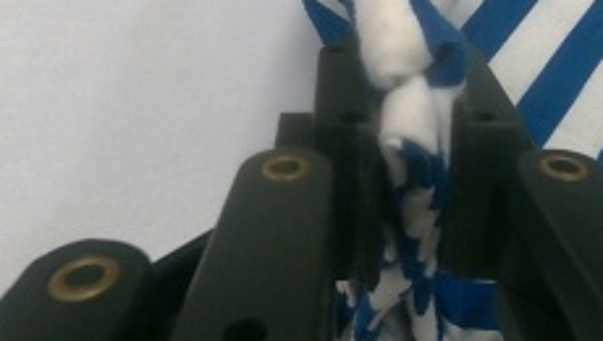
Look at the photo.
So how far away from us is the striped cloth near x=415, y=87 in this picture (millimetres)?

approx. 89 millimetres

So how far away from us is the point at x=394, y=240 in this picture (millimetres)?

approx. 93 millimetres

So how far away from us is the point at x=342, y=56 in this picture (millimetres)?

approx. 102 millimetres

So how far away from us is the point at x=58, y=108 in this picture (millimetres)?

approx. 130 millimetres

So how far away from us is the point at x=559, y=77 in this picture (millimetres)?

approx. 103 millimetres

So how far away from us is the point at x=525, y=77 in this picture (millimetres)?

approx. 101 millimetres

